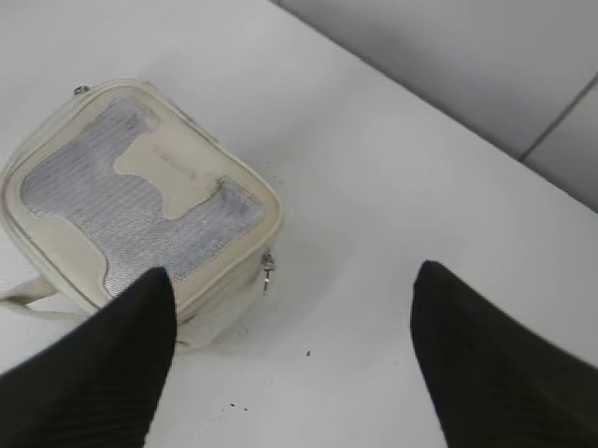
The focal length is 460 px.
I need the approach-axis distance from the fingertips to the bag at [141, 187].
1) 47mm
2) 98mm
3) 204mm
3
Camera view: the bag at [141, 187] left or right of the gripper?
1) left
2) right
1
